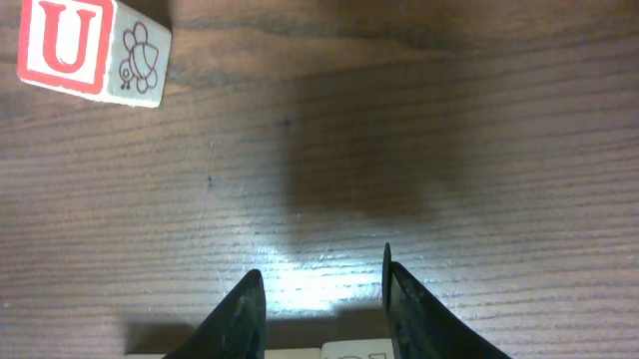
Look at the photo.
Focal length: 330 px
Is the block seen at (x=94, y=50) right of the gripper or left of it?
Pretty sure it's left.
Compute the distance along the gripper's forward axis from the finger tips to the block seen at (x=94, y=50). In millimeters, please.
Around 31 mm forward.
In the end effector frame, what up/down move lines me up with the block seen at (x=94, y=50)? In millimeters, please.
Roughly 66 mm up.
